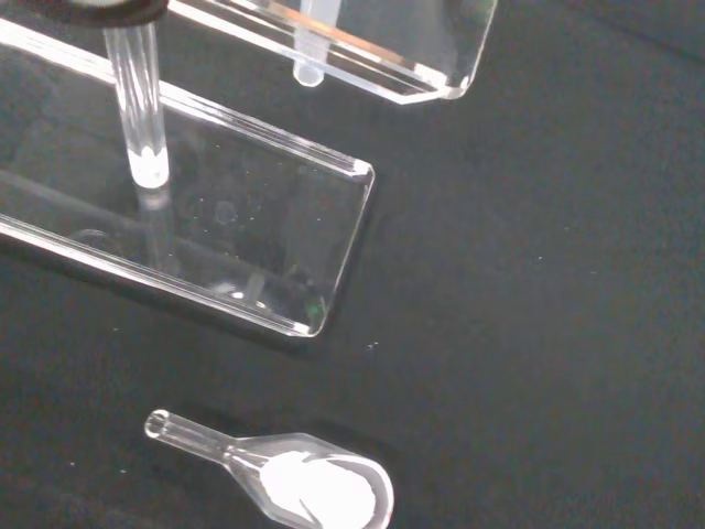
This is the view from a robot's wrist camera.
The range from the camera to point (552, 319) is 345 mm.
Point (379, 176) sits 350 mm from the camera.
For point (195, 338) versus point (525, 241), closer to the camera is point (195, 338).
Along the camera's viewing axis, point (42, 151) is 314 mm out.
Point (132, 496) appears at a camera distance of 275 mm.
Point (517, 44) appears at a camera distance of 401 mm.
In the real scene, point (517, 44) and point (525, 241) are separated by 126 mm, point to point.
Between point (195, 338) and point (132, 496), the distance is 69 mm.
